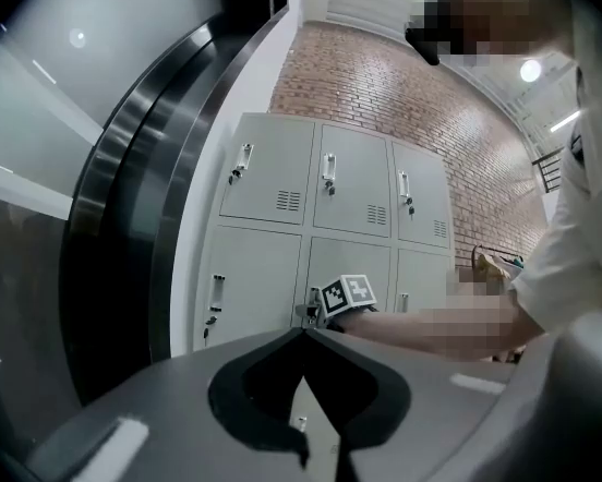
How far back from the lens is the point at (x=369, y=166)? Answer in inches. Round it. 21 inches
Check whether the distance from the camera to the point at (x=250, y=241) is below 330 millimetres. Nope
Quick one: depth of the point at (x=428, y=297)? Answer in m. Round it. 0.47 metres
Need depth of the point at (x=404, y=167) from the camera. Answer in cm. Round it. 56 centimetres
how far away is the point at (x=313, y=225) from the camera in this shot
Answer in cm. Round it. 49 centimetres
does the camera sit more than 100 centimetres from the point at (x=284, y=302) Nope
